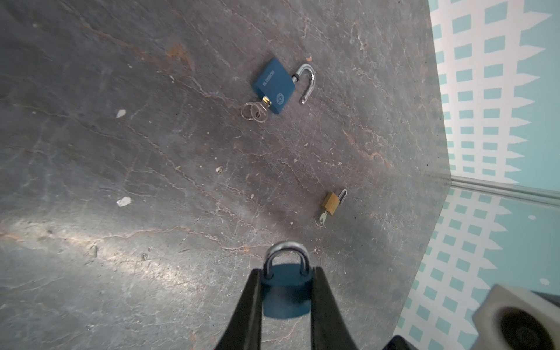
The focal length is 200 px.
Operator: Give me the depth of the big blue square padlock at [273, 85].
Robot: From where the picture was taken, the big blue square padlock at [273, 85] is about 19.0 centimeters away.
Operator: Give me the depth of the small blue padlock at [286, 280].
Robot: From where the picture was taken, the small blue padlock at [286, 280] is about 8.5 centimeters away.
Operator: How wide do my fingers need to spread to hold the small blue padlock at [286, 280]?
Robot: The width across the small blue padlock at [286, 280] works out to 2.2 centimeters.
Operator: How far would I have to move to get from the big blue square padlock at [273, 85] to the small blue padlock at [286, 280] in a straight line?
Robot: Taking depth into account, the big blue square padlock at [273, 85] and the small blue padlock at [286, 280] are 16.1 centimeters apart.
